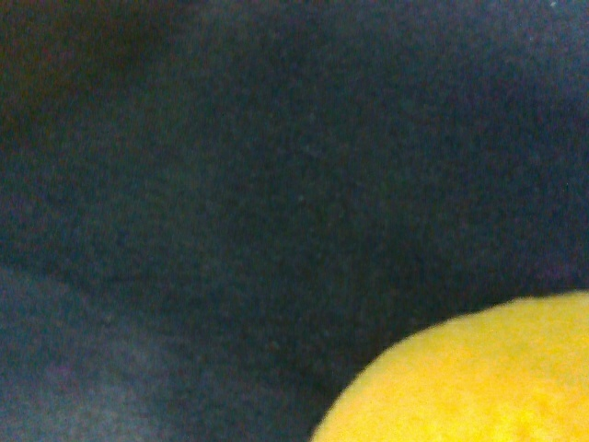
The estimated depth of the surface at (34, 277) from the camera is 94 millimetres.
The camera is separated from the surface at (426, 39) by 93 millimetres.
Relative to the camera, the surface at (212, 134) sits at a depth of 94 millimetres.
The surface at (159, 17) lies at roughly 94 millimetres from the camera.
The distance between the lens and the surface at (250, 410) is 94 millimetres.
